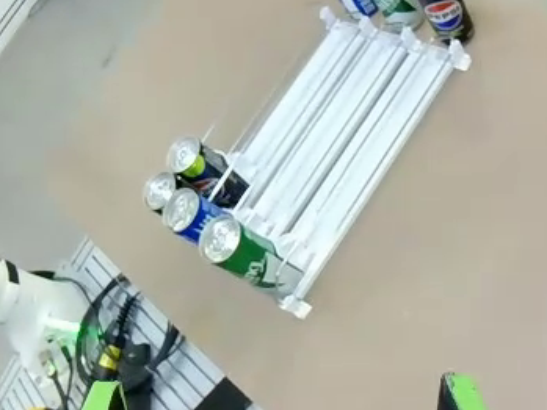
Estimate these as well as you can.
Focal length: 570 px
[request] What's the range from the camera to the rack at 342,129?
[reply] ~28.6 in
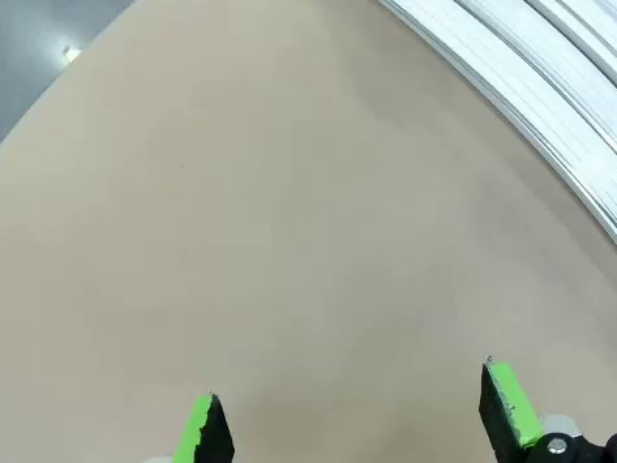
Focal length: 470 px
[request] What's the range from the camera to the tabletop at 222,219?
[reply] ~10.4 in
